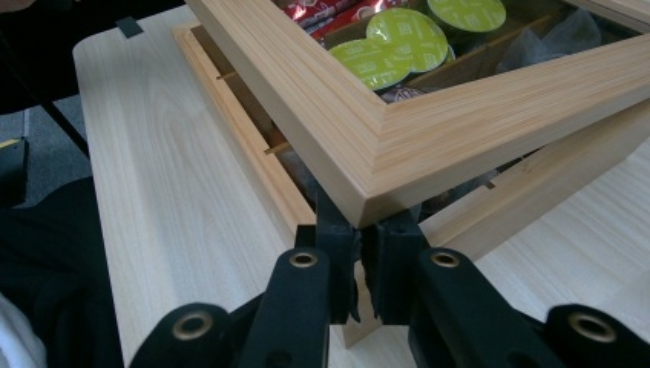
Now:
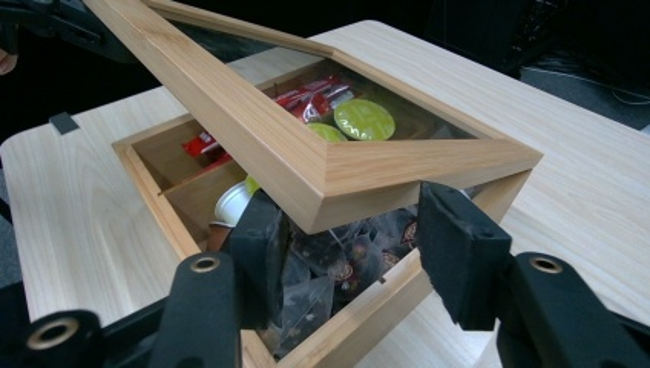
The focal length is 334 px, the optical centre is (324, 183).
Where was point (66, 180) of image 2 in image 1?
[131, 81]
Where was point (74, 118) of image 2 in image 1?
[139, 23]
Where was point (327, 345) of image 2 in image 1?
hidden
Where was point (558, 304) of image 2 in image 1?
on the gripper
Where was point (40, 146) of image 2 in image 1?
[108, 49]
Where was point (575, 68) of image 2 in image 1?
out of view
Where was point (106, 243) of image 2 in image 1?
[167, 143]
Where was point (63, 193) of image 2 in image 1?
[128, 94]
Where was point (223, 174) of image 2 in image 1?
hidden
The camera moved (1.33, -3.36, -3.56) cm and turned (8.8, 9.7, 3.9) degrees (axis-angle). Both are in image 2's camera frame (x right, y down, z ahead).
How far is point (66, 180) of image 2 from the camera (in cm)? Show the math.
Match in image 1: (131, 81)
Lens distortion: small
Corrected for the turn = (131, 81) rotated by (-8.8, -9.7, -3.9) degrees = (49, 142)
Disparity in y = 142 - 180 = -38 px
Pixels from centre = 142 - 183 = -41 px
Depth = (focal length * move down - pixels from centre * move ahead) / disparity = (334 * (-3.36) - (-41) * (-3.56)) / (-38) = (-1122.24 - 145.96) / (-38) = -1268.2 / (-38) = 33.4 cm
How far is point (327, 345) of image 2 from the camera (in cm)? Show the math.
Match in image 1: hidden, so can't triangulate
Depth ≈ 15.6 cm
